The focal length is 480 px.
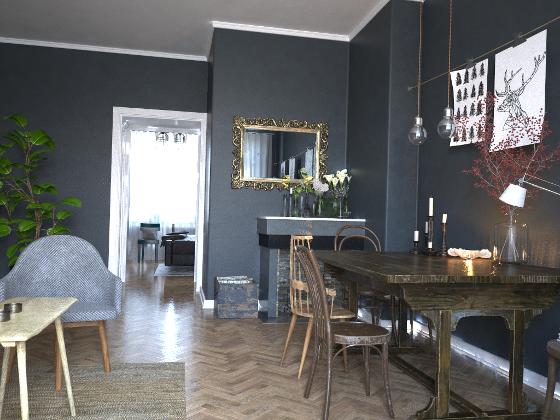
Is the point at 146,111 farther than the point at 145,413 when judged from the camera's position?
Yes

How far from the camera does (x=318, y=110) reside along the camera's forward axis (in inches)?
210

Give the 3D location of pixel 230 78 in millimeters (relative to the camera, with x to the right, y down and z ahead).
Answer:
(-524, -1476, 5138)

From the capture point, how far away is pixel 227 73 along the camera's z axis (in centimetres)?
513

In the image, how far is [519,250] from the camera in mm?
2678

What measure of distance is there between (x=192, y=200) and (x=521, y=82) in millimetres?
8407

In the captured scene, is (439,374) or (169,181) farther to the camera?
(169,181)

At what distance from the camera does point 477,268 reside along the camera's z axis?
241 cm

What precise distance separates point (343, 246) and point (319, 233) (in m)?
0.28

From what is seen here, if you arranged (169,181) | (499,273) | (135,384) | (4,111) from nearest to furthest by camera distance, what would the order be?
(499,273) → (135,384) → (4,111) → (169,181)

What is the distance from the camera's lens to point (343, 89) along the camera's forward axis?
5.39 meters

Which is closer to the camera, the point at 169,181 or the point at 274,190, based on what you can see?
the point at 274,190

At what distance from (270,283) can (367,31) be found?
2.69m

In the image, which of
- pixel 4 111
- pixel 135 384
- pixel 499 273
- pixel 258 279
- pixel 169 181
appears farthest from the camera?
pixel 169 181

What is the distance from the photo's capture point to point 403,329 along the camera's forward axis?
3510 mm

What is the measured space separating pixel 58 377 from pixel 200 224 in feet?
12.0

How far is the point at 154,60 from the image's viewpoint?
608cm

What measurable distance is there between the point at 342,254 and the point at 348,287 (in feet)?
1.15

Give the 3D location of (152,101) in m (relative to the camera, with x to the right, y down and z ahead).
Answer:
(-1.60, -1.46, 6.08)

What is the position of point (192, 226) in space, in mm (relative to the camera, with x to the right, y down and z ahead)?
(-1920, 195, 10607)

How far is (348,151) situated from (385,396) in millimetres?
3207

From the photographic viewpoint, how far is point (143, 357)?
323cm

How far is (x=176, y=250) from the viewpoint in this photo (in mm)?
7922
